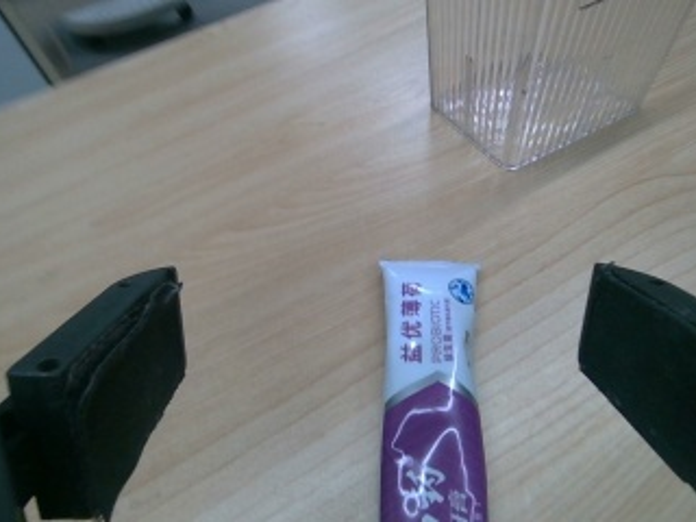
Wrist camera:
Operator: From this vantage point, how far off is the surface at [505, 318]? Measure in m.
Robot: 0.212 m.
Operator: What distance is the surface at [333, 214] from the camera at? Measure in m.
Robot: 0.260 m.
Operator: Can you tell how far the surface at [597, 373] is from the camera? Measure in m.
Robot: 0.093 m.
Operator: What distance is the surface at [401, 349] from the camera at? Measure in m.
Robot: 0.189 m.
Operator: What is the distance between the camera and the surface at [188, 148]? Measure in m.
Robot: 0.308 m.
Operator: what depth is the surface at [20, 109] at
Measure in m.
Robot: 0.363 m.
